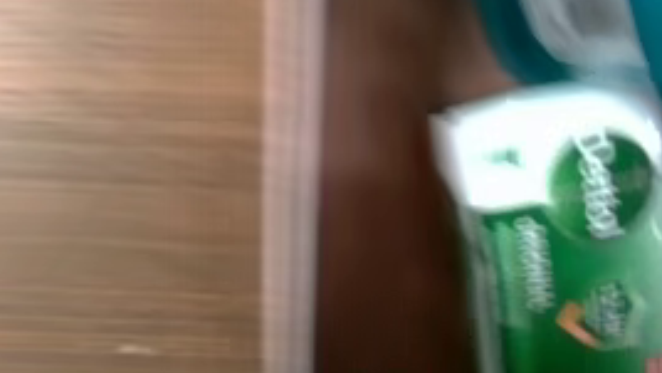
From the camera's point of view, is the surface at (109, 134) more than 6 in away? Yes or no?
=> Yes
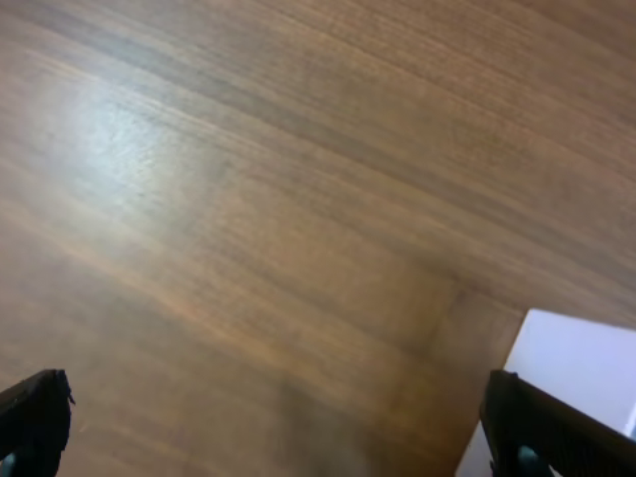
From the camera's point of view, is the surface at (100, 318) more than 8 in away? Yes or no?
=> Yes
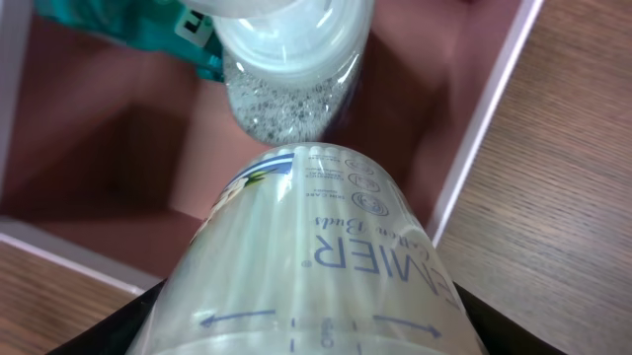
From the camera's point of view, is the surface at (111, 51) more than 4.6 in away? Yes or no?
=> Yes
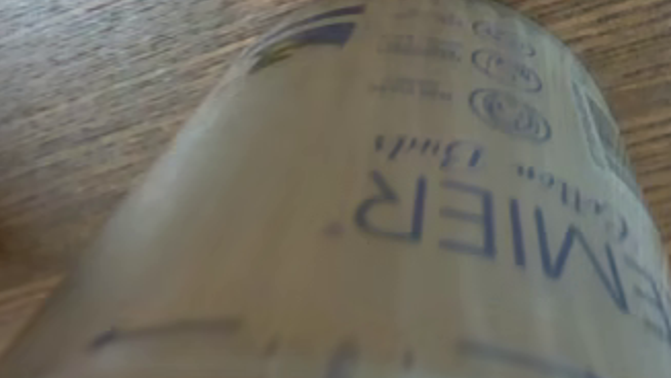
From the camera's point of view, is the surface at (183, 11) more than 10 in away? Yes or no?
=> No
